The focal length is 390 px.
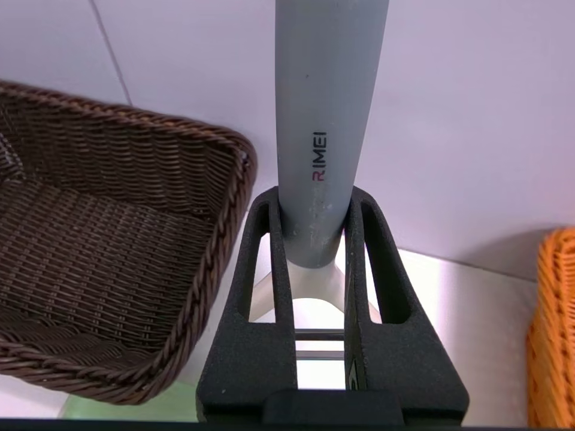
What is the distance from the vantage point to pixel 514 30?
19.3cm

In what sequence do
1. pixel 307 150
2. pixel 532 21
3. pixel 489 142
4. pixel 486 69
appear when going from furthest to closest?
pixel 489 142, pixel 486 69, pixel 532 21, pixel 307 150

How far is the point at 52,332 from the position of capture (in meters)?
0.28

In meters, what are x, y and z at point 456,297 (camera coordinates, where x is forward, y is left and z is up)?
(0.345, -0.148, -0.073)

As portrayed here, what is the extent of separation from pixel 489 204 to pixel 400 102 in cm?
11.4

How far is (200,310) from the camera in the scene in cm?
22.2

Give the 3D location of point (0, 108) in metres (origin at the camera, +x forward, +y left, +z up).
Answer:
(0.330, 0.251, 0.094)

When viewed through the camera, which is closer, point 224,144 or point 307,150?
point 307,150

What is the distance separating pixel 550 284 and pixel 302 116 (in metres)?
0.23

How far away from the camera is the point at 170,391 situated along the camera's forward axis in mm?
286

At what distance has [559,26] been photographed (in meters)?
0.19

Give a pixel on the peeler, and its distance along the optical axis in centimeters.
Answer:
(329, 119), 11.0 centimeters

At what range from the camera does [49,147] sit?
13.65 inches

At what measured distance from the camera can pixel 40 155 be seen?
0.36 m

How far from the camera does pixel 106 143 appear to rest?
327 mm

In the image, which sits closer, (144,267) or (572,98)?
(572,98)

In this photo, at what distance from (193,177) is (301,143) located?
0.23 metres

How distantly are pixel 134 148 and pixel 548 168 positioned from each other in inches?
12.01
